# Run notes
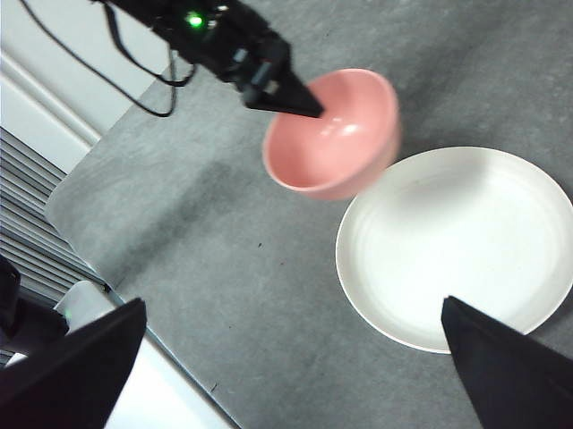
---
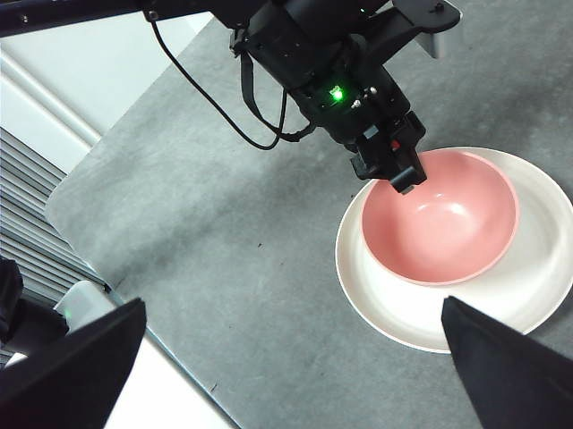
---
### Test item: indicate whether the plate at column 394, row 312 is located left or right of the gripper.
right

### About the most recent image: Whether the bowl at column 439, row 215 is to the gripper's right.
yes

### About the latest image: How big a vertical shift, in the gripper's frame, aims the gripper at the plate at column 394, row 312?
0.141 m down

